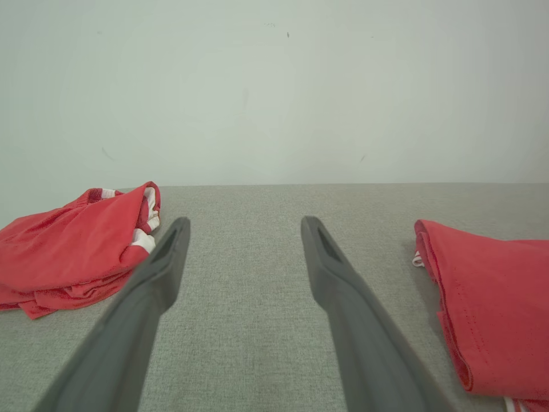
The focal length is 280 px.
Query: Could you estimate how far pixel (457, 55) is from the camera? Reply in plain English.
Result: Along the camera's viewing axis, pixel (457, 55) is 58.6cm out.
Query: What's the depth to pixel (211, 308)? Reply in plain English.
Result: The camera is separated from pixel (211, 308) by 23.4cm.
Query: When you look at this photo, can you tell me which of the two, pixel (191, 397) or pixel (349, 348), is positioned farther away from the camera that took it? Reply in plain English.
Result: Given pixel (191, 397) and pixel (349, 348), the farther one from the lens is pixel (191, 397).
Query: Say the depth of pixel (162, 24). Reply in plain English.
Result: The distance between the camera and pixel (162, 24) comes out to 50.4cm.
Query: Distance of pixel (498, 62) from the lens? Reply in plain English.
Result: The depth of pixel (498, 62) is 59.9cm.
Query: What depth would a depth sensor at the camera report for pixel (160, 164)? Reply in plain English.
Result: The depth of pixel (160, 164) is 60.6cm.
